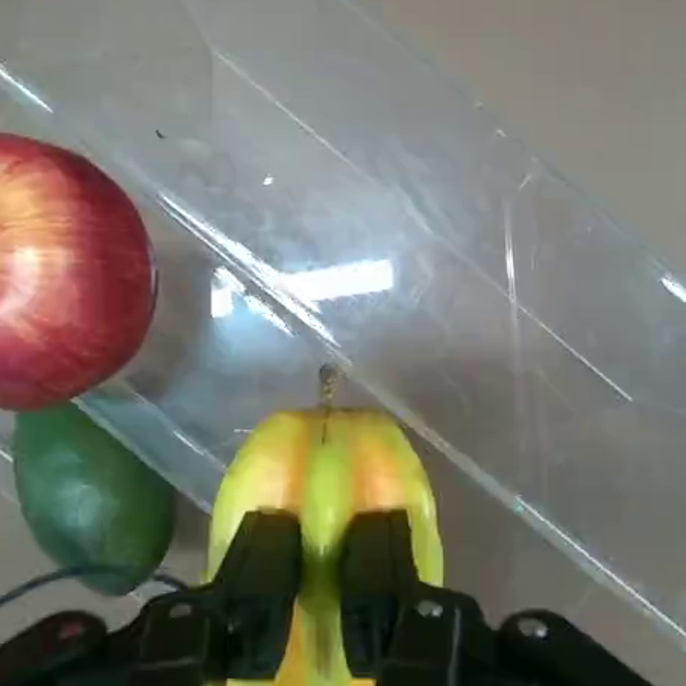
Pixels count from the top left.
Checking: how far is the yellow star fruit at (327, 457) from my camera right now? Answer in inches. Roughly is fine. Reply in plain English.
From where the picture was taken, the yellow star fruit at (327, 457) is about 6 inches away.
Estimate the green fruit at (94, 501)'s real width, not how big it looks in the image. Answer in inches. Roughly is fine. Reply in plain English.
To grasp the green fruit at (94, 501), the gripper must open about 2 inches.
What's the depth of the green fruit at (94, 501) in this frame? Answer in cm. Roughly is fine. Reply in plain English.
Along the camera's viewing axis, the green fruit at (94, 501) is 23 centimetres out.
